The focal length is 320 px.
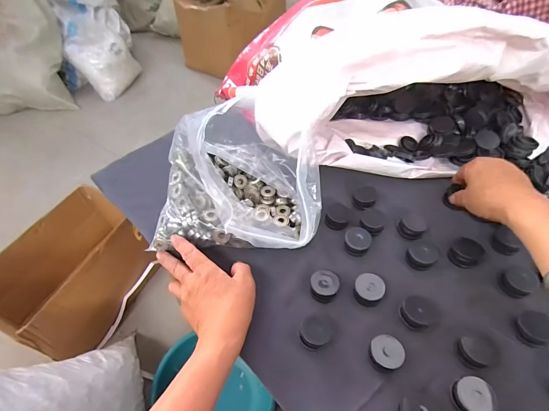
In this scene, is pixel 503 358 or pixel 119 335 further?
pixel 119 335

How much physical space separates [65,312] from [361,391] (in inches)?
26.49

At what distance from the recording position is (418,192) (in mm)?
491

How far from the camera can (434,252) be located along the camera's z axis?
0.41 meters

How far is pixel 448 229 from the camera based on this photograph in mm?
452

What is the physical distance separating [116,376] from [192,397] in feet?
1.42

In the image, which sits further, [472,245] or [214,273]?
[472,245]

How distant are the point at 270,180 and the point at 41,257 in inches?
29.22

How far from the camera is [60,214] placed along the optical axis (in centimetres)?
86.9

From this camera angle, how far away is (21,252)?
779 mm

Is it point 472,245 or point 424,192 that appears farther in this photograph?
point 424,192

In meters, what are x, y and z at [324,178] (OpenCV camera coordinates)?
(0.072, -0.039, 0.482)

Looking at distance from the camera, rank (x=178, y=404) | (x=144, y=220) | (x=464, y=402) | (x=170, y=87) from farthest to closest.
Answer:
(x=170, y=87)
(x=144, y=220)
(x=464, y=402)
(x=178, y=404)

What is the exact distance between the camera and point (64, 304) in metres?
0.69

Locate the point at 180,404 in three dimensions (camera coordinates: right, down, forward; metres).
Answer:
(-0.079, 0.167, 0.266)

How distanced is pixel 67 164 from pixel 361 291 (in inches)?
52.15

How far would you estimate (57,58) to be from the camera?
1618 millimetres

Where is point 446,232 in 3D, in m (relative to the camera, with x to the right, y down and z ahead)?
(0.230, 0.036, 0.449)

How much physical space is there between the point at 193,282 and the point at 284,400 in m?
0.15

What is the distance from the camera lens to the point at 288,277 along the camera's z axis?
40.0 cm

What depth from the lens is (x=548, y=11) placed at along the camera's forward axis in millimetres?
612

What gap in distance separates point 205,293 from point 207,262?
38mm

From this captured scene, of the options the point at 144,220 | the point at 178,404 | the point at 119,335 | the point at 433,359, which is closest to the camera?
the point at 178,404
